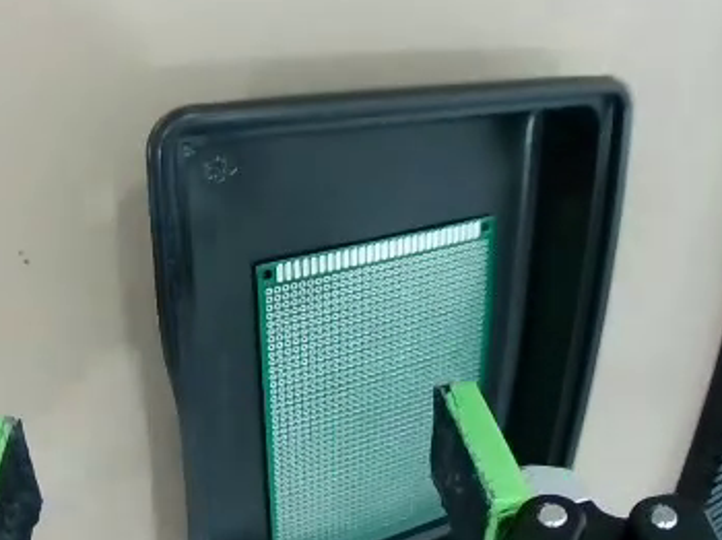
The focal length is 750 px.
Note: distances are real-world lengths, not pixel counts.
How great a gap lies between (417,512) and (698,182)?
0.169 meters

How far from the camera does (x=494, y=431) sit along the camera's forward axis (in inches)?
4.95

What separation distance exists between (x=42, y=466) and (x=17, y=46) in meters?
0.113

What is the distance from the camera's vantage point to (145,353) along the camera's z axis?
191 mm

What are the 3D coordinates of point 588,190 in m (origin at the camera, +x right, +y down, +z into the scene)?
(0.068, -0.022, 0.214)

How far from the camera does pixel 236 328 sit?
0.654ft

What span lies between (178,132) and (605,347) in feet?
0.675

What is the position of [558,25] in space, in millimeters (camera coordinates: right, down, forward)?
(64, -74, 220)

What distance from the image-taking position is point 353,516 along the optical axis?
0.250m

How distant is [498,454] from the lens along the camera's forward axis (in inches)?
4.73

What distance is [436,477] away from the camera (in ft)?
0.460

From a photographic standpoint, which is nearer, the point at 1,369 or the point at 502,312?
the point at 1,369

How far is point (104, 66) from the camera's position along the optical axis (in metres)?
0.159

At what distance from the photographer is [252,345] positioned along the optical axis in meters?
0.204

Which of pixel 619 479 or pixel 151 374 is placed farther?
pixel 619 479

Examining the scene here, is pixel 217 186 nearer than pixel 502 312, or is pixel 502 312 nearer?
pixel 217 186

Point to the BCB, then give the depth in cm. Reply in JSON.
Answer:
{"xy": [374, 390], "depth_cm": 23.1}

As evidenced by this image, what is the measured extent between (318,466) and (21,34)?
0.156 metres
